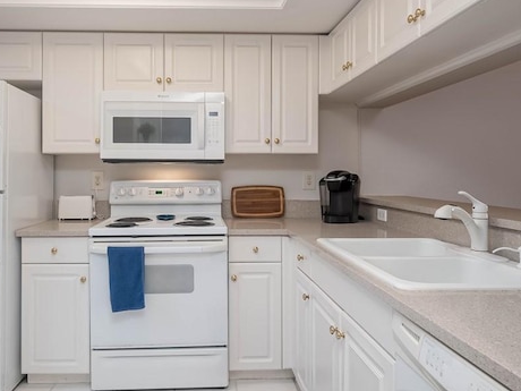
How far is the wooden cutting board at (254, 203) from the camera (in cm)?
266.4
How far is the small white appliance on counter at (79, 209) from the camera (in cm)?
245.5
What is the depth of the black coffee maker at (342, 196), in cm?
232.6
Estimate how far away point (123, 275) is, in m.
1.970
